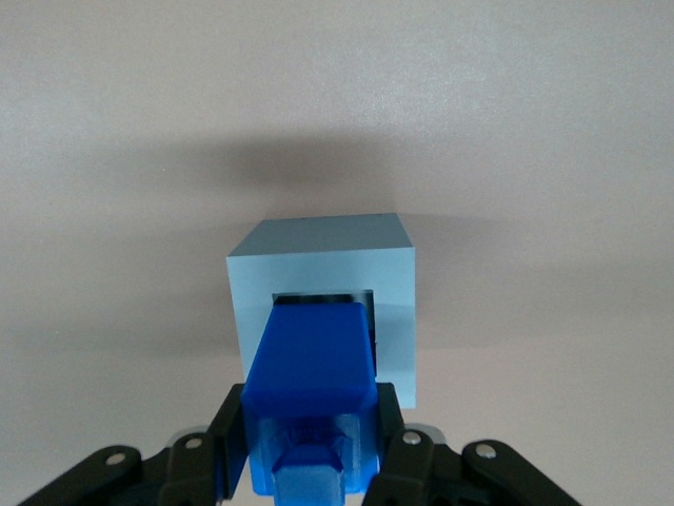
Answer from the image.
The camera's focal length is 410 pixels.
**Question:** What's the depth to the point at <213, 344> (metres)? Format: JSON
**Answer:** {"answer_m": 0.298}

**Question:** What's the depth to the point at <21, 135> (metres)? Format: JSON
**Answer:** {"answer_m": 0.257}

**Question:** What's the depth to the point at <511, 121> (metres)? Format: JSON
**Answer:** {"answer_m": 0.246}

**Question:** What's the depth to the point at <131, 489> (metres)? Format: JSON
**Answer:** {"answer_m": 0.098}

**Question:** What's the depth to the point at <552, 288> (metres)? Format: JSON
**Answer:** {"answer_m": 0.277}

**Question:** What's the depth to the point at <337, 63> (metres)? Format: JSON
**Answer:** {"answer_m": 0.239}

